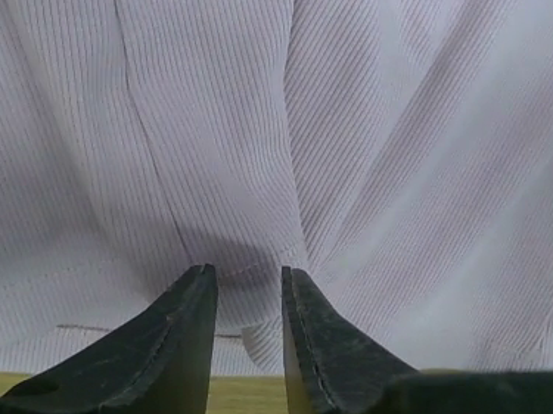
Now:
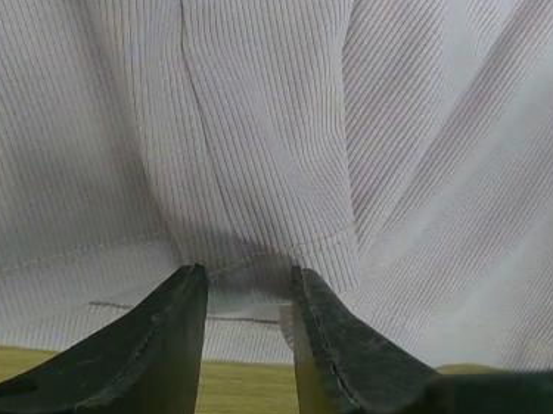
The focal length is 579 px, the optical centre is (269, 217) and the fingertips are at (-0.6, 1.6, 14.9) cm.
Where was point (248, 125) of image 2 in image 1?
[195, 154]
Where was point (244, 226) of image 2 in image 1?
[197, 248]
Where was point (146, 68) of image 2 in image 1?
[96, 105]
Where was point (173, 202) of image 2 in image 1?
[127, 228]
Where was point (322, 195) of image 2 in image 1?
[271, 215]
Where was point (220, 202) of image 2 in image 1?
[173, 227]
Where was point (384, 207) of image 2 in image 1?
[333, 223]
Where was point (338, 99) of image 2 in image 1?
[281, 125]
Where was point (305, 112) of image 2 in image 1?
[250, 139]
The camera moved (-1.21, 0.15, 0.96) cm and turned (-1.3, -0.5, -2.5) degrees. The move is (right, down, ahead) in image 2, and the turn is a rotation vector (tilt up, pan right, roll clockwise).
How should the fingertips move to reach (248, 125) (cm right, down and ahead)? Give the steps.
In image 1: (195, 154)
Lens distortion: small
With the camera's turn undone = (195, 154) rotated by (1.3, 0.5, 2.5) degrees = (203, 138)
Parallax in x = 203 - 248 = -45 px
Pixels from centre = 203 - 269 = -66 px
Depth = (focal length * move right - pixels from centre * move ahead) / parallax = (579 * (-1.21) - (-66) * 0.96) / (-45) = (-700.59 - (-63.36)) / (-45) = -637.23 / (-45) = 14.2 cm
Right of the camera = (x - centre x) * depth / focal length = (248 - 269) * 14.2 / 579 = -0.5 cm
Down from the camera = (y - centre y) * depth / focal length = (125 - 217) * 14.2 / 579 = -2.3 cm
From the fingertips = (right, down, depth) - fingertips = (-0.5, -2.3, 14.2) - (-0.6, 1.6, 14.9) = (0.1, -3.9, -0.7) cm
Would closing now pinch that exact spot? no
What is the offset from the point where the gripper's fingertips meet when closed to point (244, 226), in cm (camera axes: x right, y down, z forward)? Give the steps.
In image 1: (197, 248)
Lens distortion: small
With the camera's turn undone = (197, 248) rotated by (1.3, 0.5, 2.5) degrees = (201, 232)
Parallax in x = 201 - 244 = -43 px
Pixels from centre = 201 - 269 = -68 px
Depth = (focal length * move right - pixels from centre * move ahead) / parallax = (579 * (-1.21) - (-68) * 0.96) / (-43) = (-700.59 - (-65.28)) / (-43) = -635.31 / (-43) = 14.8 cm
Right of the camera = (x - centre x) * depth / focal length = (244 - 269) * 14.8 / 579 = -0.6 cm
Down from the camera = (y - centre y) * depth / focal length = (226 - 217) * 14.8 / 579 = 0.2 cm
From the fingertips = (right, down, depth) - fingertips = (-0.6, 0.2, 14.8) - (-0.6, 1.6, 14.9) = (0.0, -1.4, -0.1) cm
Would closing now pinch that exact spot? maybe
